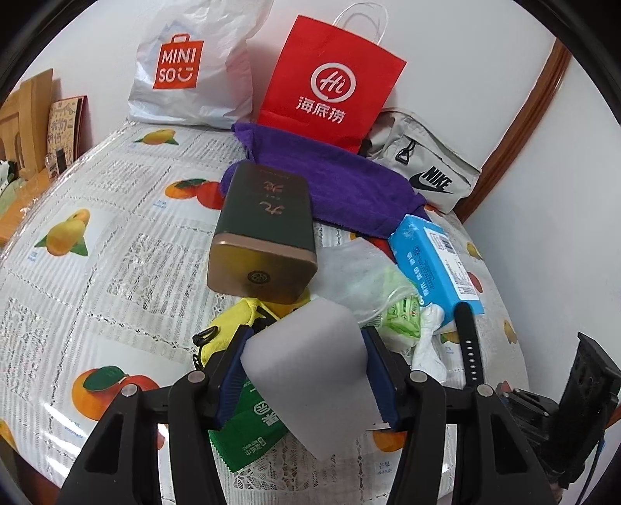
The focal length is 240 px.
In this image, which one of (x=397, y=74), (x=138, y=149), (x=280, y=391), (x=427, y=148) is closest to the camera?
(x=280, y=391)

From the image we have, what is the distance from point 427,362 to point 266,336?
205mm

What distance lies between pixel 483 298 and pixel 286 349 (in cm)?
47.1

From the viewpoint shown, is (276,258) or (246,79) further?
(246,79)

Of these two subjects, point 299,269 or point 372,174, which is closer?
point 299,269

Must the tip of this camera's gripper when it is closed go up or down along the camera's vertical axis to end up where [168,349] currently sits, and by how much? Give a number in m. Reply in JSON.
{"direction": "down", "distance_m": 0.024}

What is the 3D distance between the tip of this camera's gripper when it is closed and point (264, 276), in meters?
0.068

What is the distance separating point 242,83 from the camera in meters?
0.324

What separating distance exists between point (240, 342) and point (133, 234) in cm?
18.2

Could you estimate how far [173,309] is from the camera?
0.168m

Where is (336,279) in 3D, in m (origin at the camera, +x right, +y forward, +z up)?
(0.032, 0.259, -0.011)

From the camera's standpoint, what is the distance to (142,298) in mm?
160

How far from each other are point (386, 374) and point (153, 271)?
7.71 inches

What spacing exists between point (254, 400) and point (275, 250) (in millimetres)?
99

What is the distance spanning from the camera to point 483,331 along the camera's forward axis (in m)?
0.322

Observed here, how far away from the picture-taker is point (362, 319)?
0.200 metres

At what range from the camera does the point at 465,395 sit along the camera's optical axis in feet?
0.209

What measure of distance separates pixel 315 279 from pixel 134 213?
0.212m

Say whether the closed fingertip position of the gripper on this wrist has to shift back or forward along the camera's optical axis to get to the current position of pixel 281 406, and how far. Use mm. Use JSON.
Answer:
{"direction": "back", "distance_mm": 47}

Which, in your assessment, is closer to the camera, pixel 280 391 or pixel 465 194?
pixel 280 391

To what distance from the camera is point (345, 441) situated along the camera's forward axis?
0.104 m

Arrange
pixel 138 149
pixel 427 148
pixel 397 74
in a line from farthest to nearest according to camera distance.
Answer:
pixel 427 148 → pixel 397 74 → pixel 138 149

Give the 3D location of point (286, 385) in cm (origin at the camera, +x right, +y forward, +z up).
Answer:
(-0.8, 8.3, -4.4)

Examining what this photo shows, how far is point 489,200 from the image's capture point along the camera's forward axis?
0.623 meters

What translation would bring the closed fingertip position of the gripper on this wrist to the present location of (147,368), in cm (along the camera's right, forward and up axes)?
(-11.3, 0.1, -3.5)

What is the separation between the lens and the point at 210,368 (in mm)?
79

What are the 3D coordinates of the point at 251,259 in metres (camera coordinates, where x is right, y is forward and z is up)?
(-0.039, 0.166, 0.007)
